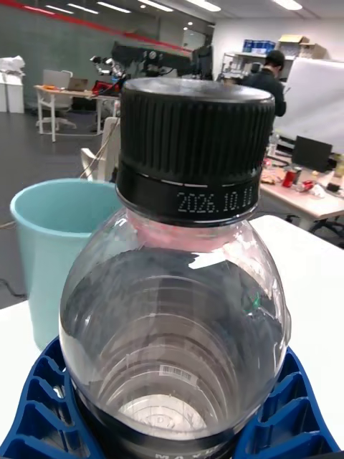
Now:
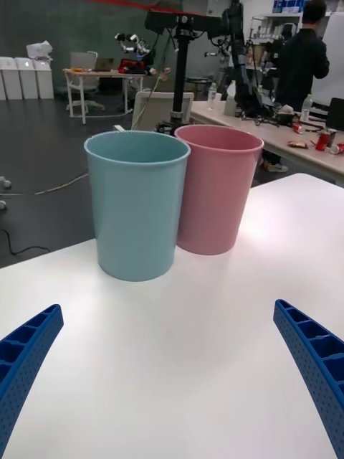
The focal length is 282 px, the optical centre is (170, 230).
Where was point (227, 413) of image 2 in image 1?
out of view
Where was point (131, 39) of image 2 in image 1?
[107, 63]
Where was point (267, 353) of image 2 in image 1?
out of view
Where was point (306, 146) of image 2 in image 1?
[273, 182]
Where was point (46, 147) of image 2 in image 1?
[10, 164]
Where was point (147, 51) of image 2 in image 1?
[123, 75]
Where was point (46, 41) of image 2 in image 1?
[18, 56]
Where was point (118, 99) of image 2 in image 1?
[91, 119]
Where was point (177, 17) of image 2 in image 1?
[145, 52]
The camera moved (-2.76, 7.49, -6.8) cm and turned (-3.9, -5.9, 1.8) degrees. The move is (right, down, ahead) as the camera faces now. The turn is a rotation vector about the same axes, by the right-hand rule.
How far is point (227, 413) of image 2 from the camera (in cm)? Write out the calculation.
Match in image 1: out of view, so can't triangulate
Depth by eye ≈ 31.9 cm
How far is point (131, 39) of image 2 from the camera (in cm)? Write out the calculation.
Match in image 1: (107, 63)
Lens distortion: small
Corrected for the turn = (107, 63) rotated by (3.9, 5.9, -1.8) degrees = (129, 41)
Disparity in x = 129 − 131 = -2 px, too small to triangulate
Depth by eye ≈ 498.4 cm
